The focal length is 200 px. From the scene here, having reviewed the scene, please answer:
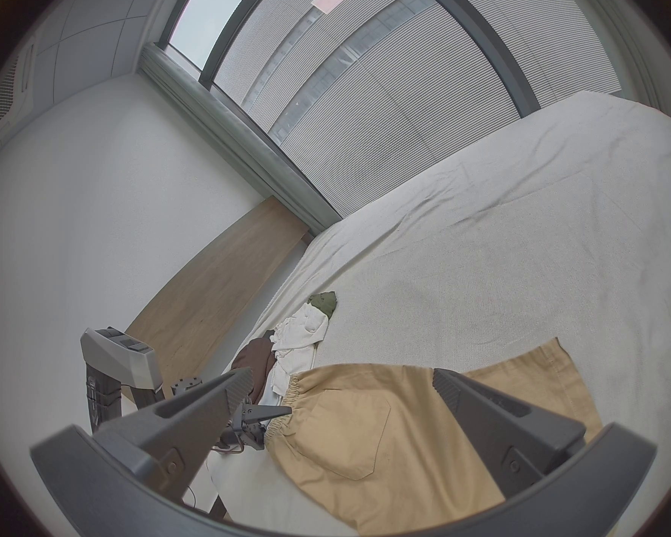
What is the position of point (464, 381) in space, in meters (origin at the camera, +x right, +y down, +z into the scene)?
(0.056, 0.049, 0.067)

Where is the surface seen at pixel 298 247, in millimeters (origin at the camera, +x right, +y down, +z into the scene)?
(-281, -160, 1465)

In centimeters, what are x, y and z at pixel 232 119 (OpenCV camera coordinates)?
(-69.8, -100.4, 104.1)

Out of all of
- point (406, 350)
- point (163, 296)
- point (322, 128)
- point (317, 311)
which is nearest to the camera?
point (406, 350)

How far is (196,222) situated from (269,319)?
0.758m

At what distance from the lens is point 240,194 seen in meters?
1.285

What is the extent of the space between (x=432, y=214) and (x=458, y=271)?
10.71 inches

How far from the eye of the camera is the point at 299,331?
0.498m

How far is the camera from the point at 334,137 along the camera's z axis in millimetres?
1110

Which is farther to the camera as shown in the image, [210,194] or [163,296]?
[210,194]

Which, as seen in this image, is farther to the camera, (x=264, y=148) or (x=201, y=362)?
(x=264, y=148)

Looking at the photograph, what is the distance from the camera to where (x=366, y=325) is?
0.403 metres

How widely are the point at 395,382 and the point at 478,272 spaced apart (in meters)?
0.222

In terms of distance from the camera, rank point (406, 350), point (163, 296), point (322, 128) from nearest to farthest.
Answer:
point (406, 350)
point (163, 296)
point (322, 128)

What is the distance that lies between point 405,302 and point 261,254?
1.024m

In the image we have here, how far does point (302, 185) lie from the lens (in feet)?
4.204

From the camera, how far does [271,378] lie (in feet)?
1.456

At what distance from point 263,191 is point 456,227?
1.361 m

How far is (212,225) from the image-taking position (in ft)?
3.531

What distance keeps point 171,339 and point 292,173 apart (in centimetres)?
120.2

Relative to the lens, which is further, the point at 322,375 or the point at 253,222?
the point at 253,222

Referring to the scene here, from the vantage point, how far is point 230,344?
0.896 meters

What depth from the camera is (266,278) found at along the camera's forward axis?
1145mm
